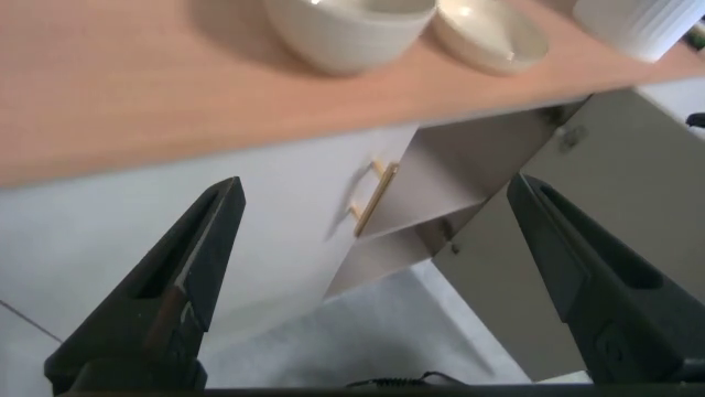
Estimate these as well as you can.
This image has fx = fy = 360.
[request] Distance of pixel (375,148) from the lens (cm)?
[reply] 34.3 cm
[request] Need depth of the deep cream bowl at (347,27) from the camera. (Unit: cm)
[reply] 24.3 cm
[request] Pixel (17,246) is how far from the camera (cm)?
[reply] 22.9 cm
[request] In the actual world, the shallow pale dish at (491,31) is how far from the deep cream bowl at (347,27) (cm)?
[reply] 29.5 cm
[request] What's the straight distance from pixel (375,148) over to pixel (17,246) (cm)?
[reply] 27.7 cm
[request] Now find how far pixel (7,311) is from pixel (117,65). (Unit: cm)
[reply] 22.8 cm
